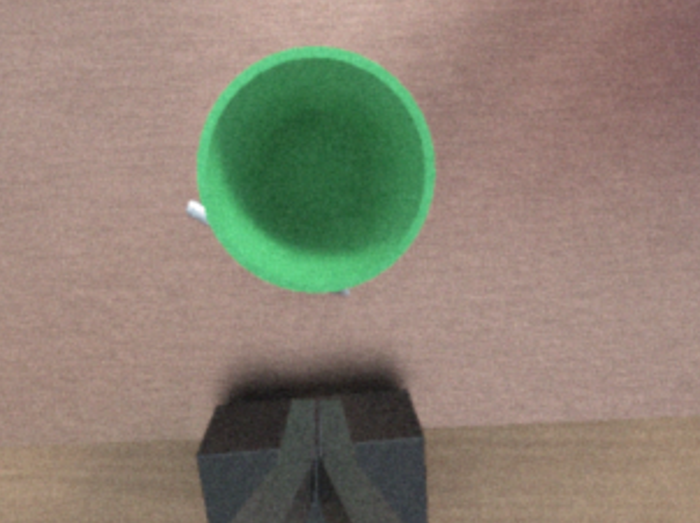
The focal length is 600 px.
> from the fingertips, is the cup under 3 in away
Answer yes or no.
no
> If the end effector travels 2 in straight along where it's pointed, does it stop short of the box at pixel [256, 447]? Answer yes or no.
yes
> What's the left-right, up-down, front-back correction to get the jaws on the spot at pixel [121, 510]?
left by 4.0 in; down by 4.6 in; forward by 5.6 in
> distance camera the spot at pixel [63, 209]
approx. 10.4 in
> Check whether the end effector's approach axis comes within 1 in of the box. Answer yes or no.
no
